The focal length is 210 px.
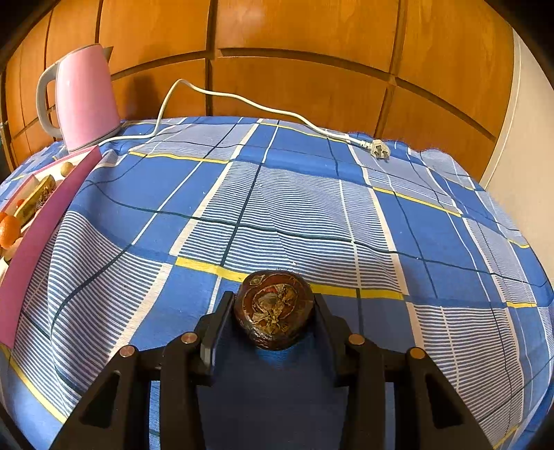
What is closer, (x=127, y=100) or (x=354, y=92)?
(x=354, y=92)

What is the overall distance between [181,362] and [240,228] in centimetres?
11.8

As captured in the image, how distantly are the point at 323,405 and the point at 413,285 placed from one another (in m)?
0.114

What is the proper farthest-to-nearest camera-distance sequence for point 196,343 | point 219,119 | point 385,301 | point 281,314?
point 219,119 → point 385,301 → point 281,314 → point 196,343

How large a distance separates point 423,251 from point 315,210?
0.379 ft

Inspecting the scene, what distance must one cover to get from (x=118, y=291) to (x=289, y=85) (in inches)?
17.68

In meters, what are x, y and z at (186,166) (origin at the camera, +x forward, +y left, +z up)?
(0.233, 0.105, 0.092)

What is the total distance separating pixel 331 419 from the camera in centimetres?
7.5

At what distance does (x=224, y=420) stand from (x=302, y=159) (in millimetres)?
276

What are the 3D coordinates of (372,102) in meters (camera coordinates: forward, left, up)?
(0.343, -0.211, 0.295)

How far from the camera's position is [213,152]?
261 millimetres

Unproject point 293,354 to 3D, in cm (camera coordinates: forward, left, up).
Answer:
(10.1, -1.1, -5.9)

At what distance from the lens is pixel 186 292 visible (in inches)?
4.74

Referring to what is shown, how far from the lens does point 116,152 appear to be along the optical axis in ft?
0.812

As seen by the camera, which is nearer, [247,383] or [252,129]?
[247,383]

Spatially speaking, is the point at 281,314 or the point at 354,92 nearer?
the point at 281,314

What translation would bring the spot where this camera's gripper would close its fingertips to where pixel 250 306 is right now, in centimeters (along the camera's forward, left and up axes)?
(-2.9, 1.2, 0.5)

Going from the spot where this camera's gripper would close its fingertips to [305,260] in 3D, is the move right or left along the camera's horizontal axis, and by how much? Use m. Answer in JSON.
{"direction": "right", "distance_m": 0.022}

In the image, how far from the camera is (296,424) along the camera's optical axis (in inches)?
2.86

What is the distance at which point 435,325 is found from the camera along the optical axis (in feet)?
0.370

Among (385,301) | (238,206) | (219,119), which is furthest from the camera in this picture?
(219,119)

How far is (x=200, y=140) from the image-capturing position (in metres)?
0.291

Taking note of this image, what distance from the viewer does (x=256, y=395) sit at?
83mm

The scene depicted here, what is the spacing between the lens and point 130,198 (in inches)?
7.13

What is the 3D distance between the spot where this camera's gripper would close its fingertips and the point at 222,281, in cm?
3.4

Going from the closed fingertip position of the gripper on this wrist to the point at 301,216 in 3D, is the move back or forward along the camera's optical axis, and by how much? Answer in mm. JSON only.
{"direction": "forward", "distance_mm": 54}

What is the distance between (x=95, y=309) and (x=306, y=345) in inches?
4.93
